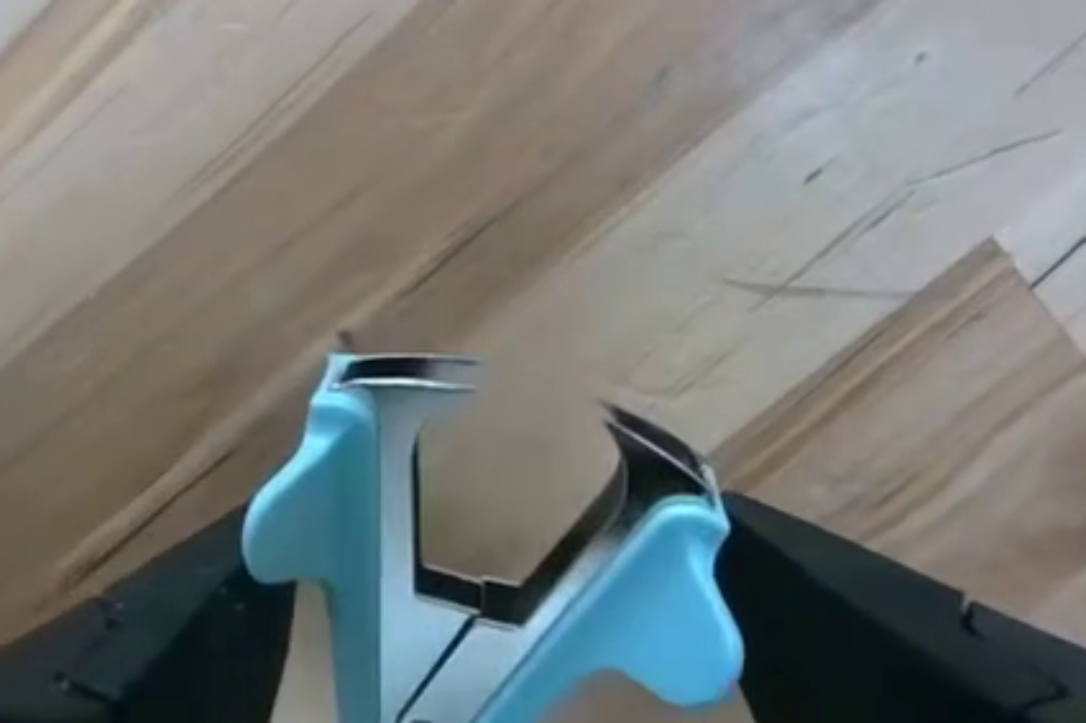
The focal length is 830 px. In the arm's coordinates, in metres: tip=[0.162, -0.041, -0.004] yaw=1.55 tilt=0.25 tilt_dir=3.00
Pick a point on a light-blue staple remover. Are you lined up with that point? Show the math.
Light-blue staple remover: at (463, 652)
Spot straight below the gripper: (498, 533)
Gap right in the picture ≈ -0.006 m
Gap up in the picture ≈ -0.007 m
Picture right, in the arm's axes = (cos(yaw), sin(yaw)) = (cos(1.55), sin(1.55)) = (0.021, 1.000)
Picture up, in the arm's axes = (-sin(yaw), cos(yaw)) = (-1.000, 0.021)
Move = gap right × picture right + gap up × picture up = -0.006 × (0.021, 1.000) + (-0.007) × (-1.000, 0.021) = (0.007, -0.006) m
Target = tip + move = (0.162, -0.041) + (0.007, -0.006) = (0.169, -0.047) m
Distance to move = √(0.007² + (-0.006)²) = 0.009 m
Lined up (within 0.02 m)? 0.009 < 0.02, so yes
